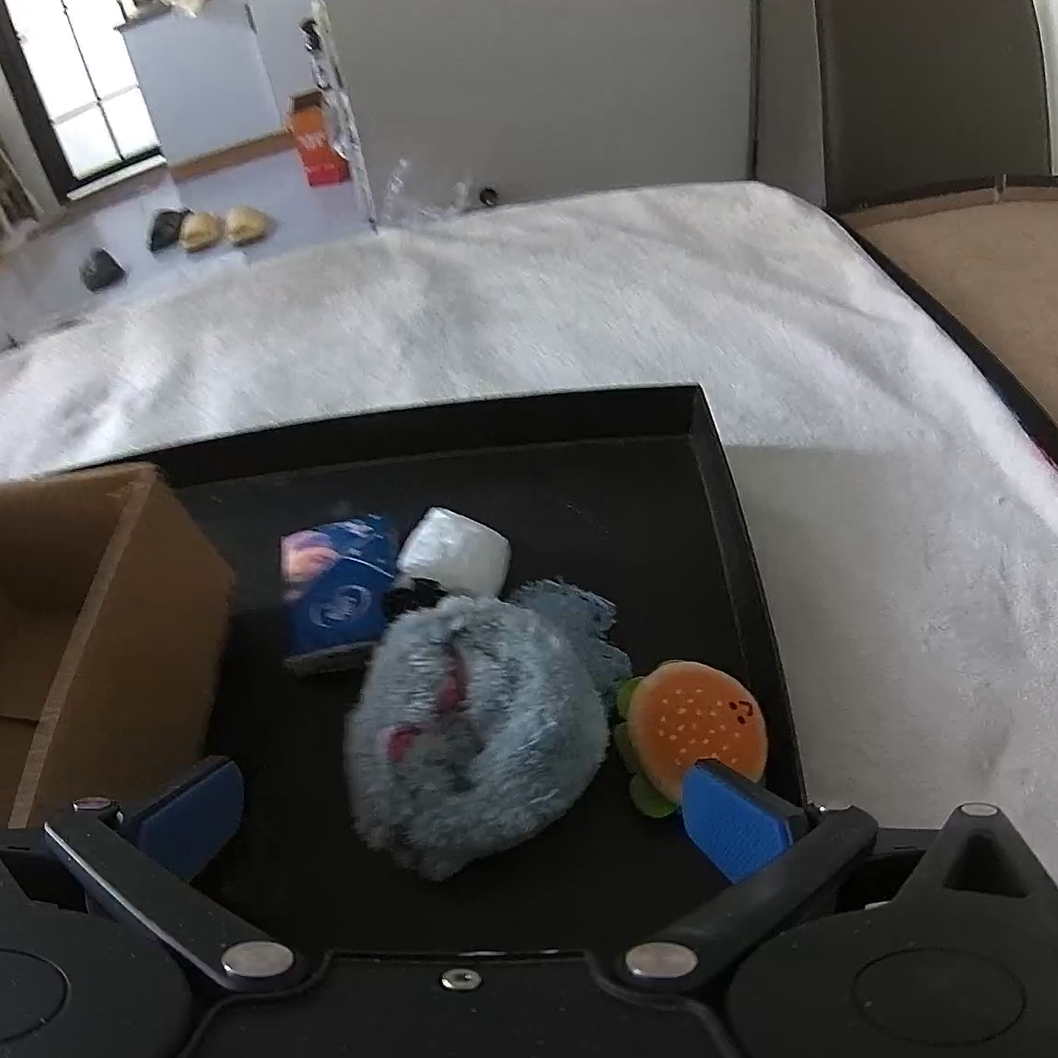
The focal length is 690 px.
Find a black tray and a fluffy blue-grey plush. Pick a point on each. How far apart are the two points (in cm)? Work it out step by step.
Black tray: at (608, 490), depth ≈ 29.4 cm
Fluffy blue-grey plush: at (475, 731), depth ≈ 18.1 cm
Gap in the image plane ≈ 10.2 cm
Depth gap = 29.4 − 18.1 = 11.3 cm
Distance = √(gap in the image plane² + depth gap²) = √(10.2² + 11.3²) = 15.2 cm
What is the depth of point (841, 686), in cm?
22.3
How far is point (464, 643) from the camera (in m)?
0.19
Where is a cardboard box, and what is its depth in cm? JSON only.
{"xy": [327, 166], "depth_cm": 155.7}
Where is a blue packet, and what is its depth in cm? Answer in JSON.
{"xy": [337, 565], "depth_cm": 26.9}
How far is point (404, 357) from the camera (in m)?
0.39
